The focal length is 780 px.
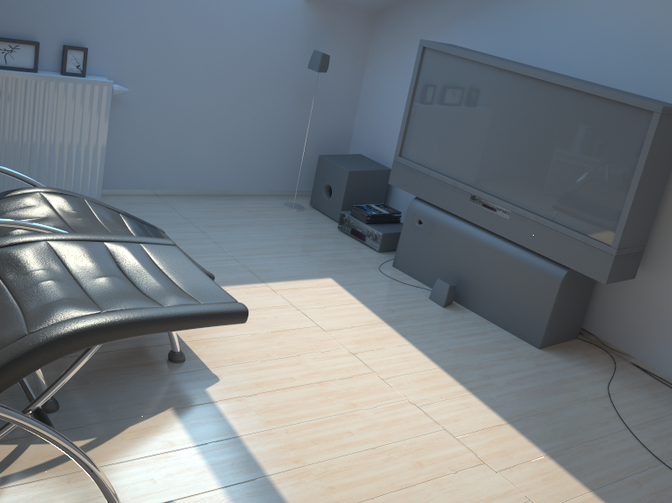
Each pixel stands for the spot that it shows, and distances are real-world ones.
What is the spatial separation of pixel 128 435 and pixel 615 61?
10.7ft

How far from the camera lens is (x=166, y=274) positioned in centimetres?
259

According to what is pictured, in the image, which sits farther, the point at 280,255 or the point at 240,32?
the point at 240,32

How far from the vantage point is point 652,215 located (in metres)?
4.05

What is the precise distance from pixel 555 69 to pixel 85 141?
296 cm

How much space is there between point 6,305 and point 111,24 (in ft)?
10.3

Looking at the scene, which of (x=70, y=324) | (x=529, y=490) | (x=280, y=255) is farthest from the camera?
(x=280, y=255)

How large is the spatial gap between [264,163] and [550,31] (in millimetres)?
2354

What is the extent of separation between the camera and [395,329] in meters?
4.19

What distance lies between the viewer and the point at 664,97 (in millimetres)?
4116

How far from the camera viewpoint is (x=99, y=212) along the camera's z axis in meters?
3.59

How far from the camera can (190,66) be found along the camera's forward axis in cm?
535

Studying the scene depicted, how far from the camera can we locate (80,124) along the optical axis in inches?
195

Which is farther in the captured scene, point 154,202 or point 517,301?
point 154,202

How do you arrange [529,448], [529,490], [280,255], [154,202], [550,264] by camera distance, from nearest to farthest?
[529,490]
[529,448]
[550,264]
[280,255]
[154,202]

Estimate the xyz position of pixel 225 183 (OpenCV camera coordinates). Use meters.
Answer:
(-0.82, -0.51, 5.86)

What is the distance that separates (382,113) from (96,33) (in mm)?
2174

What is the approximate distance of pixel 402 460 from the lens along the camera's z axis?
304cm

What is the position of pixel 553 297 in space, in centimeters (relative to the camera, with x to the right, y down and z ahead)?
(119, 25, 421)

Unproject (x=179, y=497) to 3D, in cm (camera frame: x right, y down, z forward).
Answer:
(-51, 81, 261)

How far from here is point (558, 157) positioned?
4170mm

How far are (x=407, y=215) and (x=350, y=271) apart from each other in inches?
20.5
